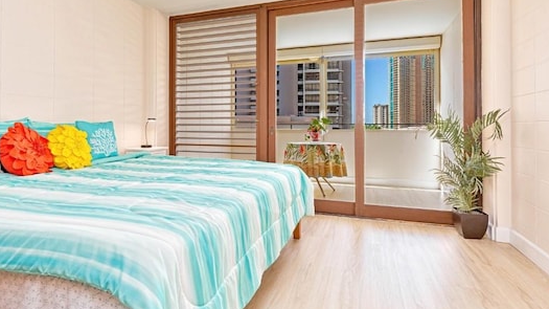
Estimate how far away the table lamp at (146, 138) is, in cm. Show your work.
Endpoints: (150, 117), (146, 148)
Actual size ~ 39.0 cm
Apparent size = sqrt((150 - 146)**2 + (148 - 117)**2) = 31 px
Focal length ~ 310 px
Distance from the camera = focal length * actual size / apparent size = 310 * 39.0 / 31 = 390.0 cm
